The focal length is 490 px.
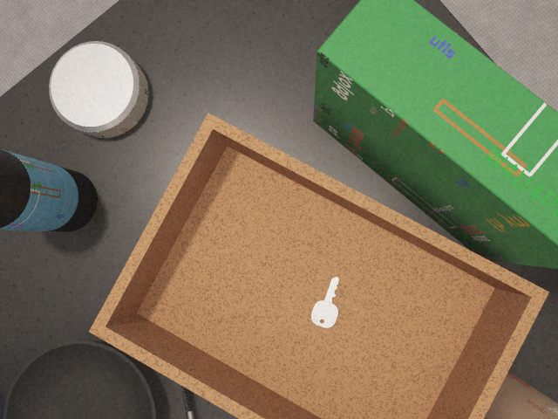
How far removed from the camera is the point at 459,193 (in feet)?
1.074

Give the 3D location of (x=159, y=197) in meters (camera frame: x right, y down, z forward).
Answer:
(-0.115, -0.011, 0.470)

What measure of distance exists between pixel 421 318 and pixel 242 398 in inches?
6.93

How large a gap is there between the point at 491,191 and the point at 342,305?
0.679 ft

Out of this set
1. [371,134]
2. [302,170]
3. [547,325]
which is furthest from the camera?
[547,325]

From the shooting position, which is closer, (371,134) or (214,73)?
(371,134)

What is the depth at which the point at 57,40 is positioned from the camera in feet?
4.393

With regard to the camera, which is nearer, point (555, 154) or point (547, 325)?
point (555, 154)

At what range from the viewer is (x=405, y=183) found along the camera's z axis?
411mm

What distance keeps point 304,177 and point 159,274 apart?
0.176 metres

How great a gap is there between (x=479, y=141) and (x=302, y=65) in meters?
0.232

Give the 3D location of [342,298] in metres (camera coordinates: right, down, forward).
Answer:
(0.058, 0.083, 0.451)

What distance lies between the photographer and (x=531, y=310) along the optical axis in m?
0.372

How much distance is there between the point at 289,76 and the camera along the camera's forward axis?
1.541ft

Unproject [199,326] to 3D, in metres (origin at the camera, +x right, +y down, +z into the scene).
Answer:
(-0.075, 0.110, 0.457)

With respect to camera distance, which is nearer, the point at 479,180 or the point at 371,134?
the point at 479,180

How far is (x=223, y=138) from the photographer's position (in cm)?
41.9

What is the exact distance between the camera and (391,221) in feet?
1.253

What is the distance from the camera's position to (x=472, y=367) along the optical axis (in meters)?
0.407

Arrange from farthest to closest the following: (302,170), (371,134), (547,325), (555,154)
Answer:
(547,325)
(302,170)
(371,134)
(555,154)

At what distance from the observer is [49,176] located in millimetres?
390

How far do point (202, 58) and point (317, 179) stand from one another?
185 millimetres

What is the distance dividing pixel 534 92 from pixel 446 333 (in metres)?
1.044
